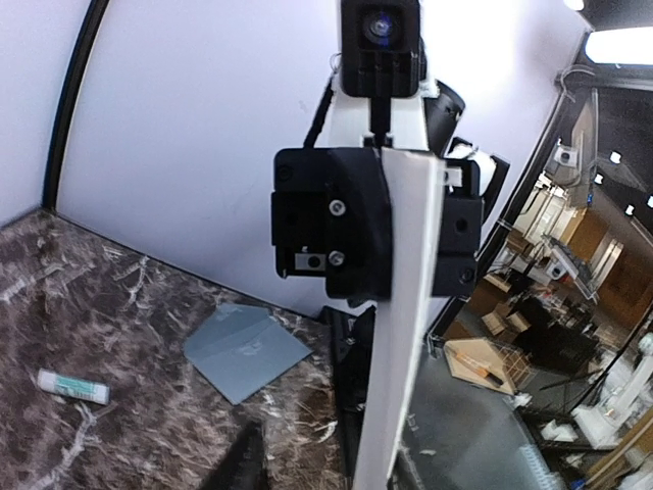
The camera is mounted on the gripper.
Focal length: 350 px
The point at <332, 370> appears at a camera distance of 24.2 in.
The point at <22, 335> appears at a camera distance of 13.9 in.
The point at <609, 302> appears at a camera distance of 155.1 in.
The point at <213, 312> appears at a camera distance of 22.5 in.
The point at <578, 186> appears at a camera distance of 22.6 in.
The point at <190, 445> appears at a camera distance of 14.2 in.
